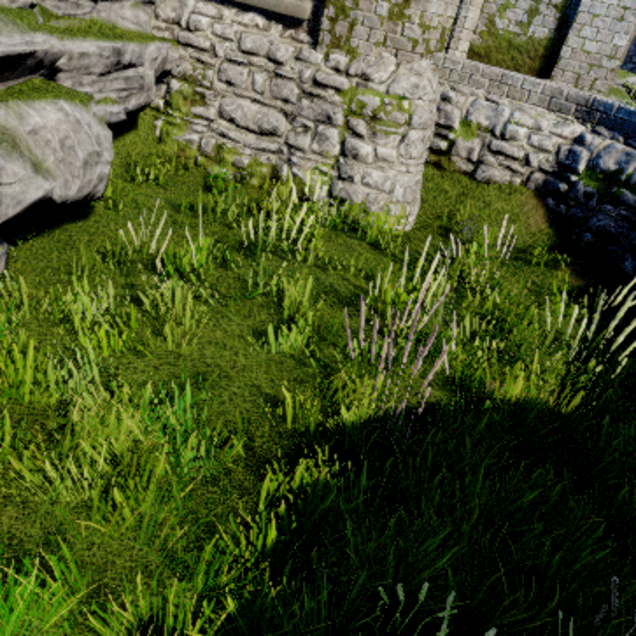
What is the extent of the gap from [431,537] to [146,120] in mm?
8907

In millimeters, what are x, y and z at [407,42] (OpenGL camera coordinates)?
(1357, 4187, -8826)

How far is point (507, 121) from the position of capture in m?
9.53

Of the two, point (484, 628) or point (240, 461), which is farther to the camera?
point (240, 461)

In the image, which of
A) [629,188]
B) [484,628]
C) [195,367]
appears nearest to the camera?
[484,628]

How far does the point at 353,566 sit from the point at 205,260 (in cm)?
412

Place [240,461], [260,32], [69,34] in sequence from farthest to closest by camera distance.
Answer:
[260,32]
[69,34]
[240,461]

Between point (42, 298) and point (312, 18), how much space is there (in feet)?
20.7

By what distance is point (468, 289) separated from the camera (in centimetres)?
782

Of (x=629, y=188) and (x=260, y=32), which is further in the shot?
(x=260, y=32)

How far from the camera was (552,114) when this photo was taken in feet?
31.1

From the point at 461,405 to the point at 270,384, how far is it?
1.95m

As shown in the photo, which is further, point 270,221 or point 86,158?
point 270,221

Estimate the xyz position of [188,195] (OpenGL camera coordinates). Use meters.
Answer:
(-2.08, 1.93, -9.03)

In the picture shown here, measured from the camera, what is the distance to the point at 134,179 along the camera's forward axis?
898cm

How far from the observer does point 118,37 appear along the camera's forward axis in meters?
8.08

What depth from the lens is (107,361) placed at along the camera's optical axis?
511 centimetres

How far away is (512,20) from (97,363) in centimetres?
1002

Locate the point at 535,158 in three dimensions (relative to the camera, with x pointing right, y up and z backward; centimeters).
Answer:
(354, 258, -935)

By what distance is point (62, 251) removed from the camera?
6.64 metres

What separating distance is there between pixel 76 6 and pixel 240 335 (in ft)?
18.3

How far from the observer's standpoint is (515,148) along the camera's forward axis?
9.41 metres

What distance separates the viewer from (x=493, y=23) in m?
10.9
